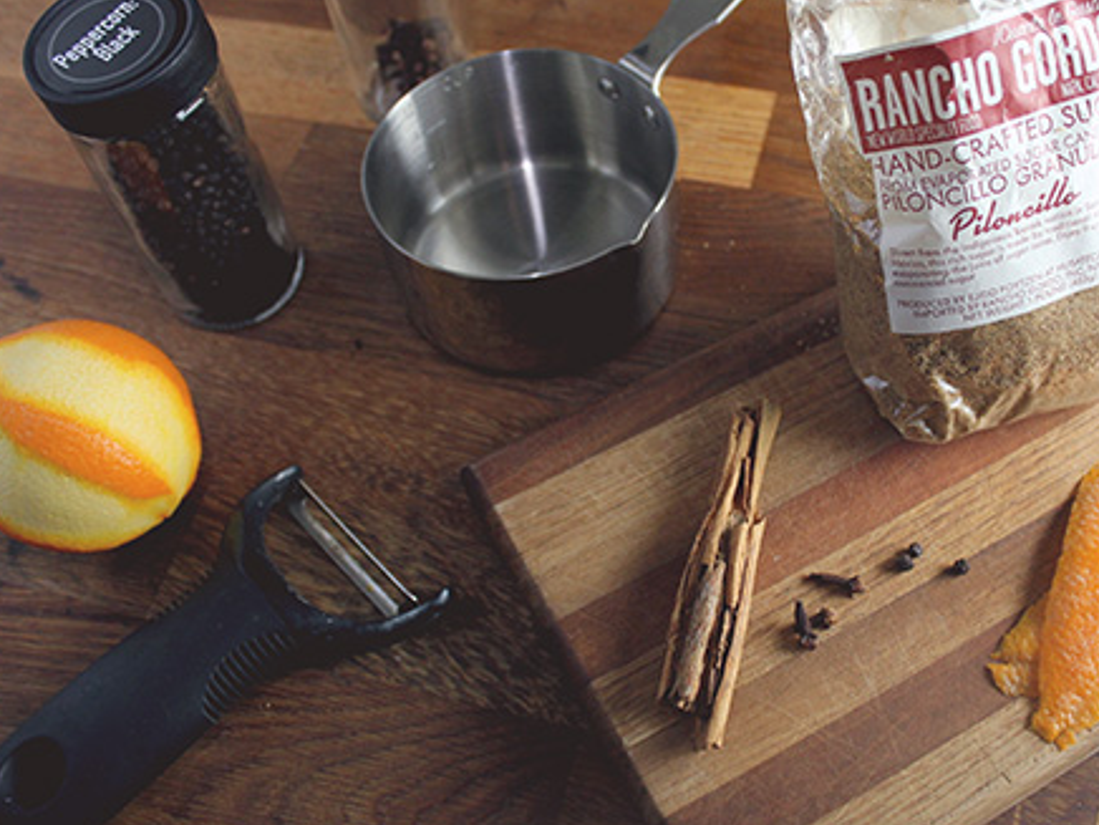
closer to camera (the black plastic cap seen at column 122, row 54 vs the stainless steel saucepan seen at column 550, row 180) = The black plastic cap.
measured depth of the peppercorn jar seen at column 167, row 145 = 482 millimeters.
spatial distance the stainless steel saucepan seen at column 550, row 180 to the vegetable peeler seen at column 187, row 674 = 201 millimeters.
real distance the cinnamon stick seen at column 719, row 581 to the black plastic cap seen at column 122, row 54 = 207 millimeters.
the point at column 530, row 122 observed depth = 557 millimeters.
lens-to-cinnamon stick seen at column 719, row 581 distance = 453 millimeters.
